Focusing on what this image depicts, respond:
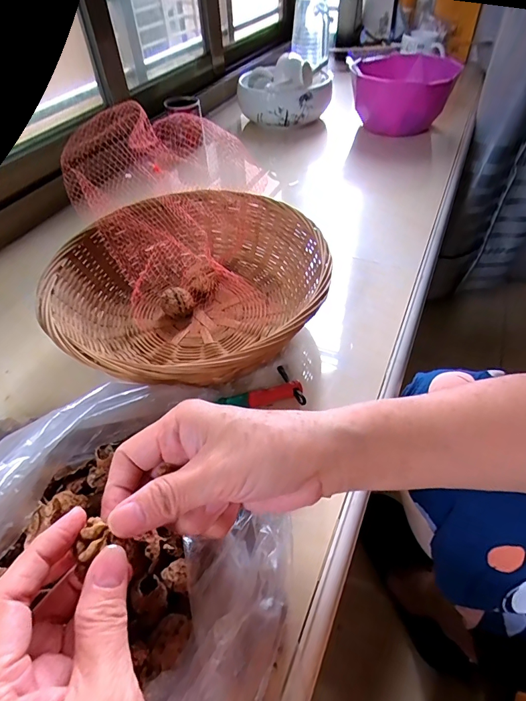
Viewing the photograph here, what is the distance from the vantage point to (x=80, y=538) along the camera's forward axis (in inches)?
7.37

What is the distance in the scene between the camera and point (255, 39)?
106.7cm

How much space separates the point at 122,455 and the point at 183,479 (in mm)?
44

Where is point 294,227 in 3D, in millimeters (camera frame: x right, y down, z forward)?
(34, -135, 431)

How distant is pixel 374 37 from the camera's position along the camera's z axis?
1.300m

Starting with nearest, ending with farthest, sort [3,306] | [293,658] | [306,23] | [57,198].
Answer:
[293,658] → [3,306] → [57,198] → [306,23]

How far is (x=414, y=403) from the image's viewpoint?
237 mm

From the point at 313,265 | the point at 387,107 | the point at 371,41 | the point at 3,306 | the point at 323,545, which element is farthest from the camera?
the point at 371,41

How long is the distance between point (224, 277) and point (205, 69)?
2.701ft

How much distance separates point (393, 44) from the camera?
4.129 ft

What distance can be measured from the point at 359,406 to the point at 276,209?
0.288 m

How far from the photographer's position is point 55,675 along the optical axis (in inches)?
6.66

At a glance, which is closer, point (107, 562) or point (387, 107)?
point (107, 562)

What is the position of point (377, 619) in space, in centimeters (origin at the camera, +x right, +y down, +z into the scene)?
(20.8, 49.0, 71.7)

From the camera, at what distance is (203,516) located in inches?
8.30

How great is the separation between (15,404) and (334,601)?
0.319 m

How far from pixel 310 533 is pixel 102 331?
278 mm

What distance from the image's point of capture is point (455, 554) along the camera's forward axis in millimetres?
344

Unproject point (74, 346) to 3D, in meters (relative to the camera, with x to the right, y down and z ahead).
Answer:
(-0.146, -0.003, 0.305)

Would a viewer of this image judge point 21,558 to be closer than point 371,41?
Yes

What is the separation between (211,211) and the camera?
47.0 cm

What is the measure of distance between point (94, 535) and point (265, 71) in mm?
930
